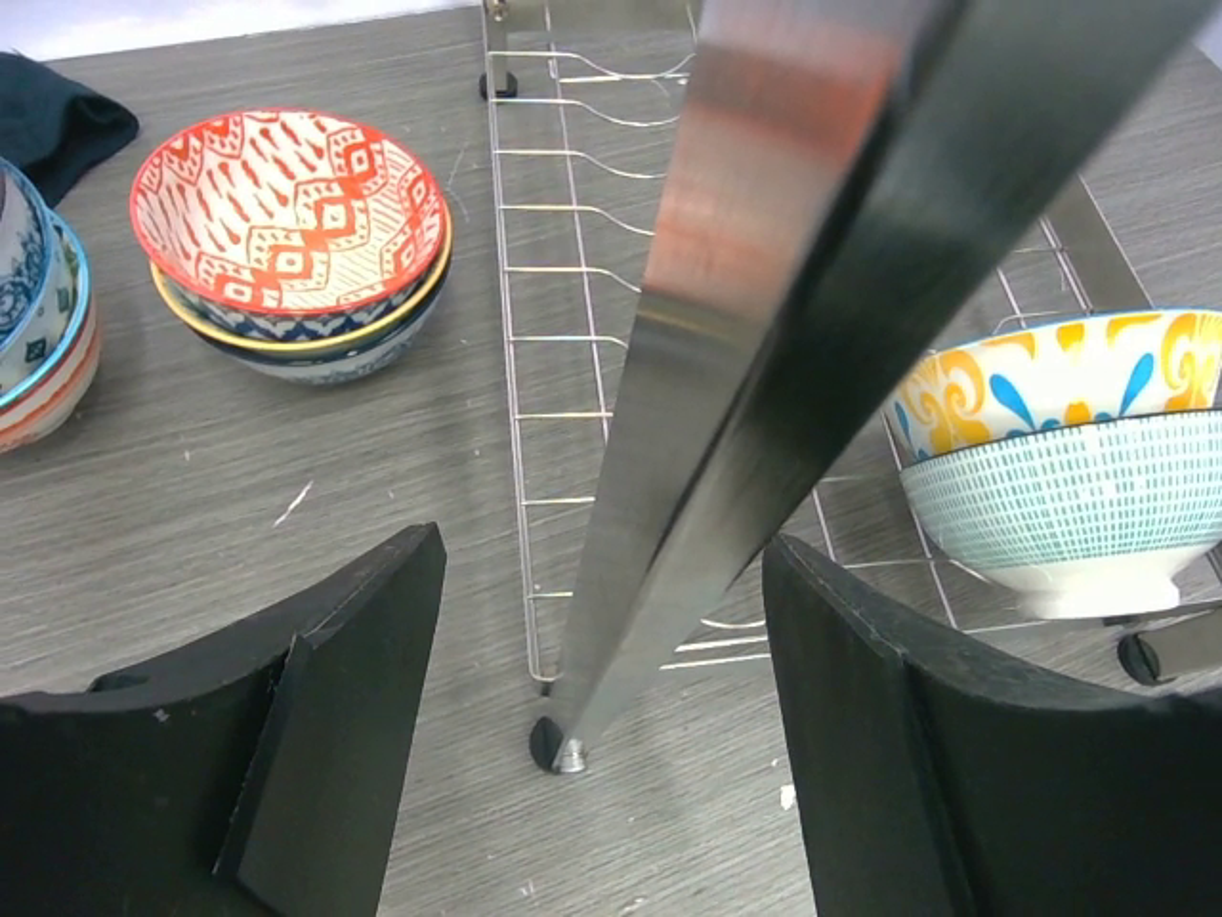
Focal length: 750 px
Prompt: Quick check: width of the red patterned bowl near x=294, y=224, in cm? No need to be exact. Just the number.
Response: 11

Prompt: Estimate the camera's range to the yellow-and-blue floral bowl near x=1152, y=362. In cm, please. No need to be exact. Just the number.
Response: 23

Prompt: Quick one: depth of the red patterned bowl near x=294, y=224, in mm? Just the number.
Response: 346

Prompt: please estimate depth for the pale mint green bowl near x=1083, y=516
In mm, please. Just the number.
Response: 231

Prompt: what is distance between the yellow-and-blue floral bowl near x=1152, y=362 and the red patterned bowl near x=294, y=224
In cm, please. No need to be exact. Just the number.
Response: 34

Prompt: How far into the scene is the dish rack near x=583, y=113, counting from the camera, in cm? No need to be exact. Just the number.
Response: 46

